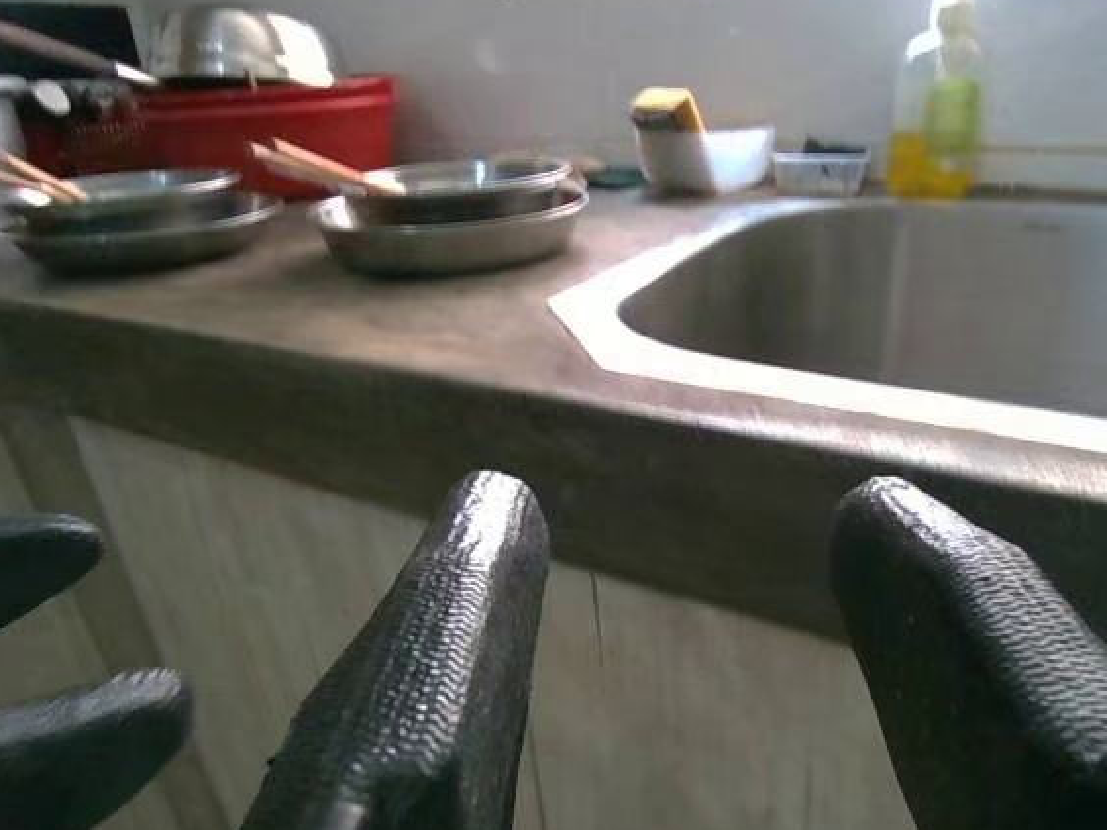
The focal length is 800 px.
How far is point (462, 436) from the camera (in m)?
0.338
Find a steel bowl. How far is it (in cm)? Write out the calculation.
Pixel: (491, 242)
Edges: (326, 239), (573, 224)
Size in pixels = √((573 - 326)² + (239 - 224)²) = 247 px
True size ≈ 15.4 cm
Depth = focal length × true size / size in pixels = 800 × 15.4 / 247 = 49.9 cm
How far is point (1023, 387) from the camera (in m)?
0.693
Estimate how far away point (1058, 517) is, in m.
0.229
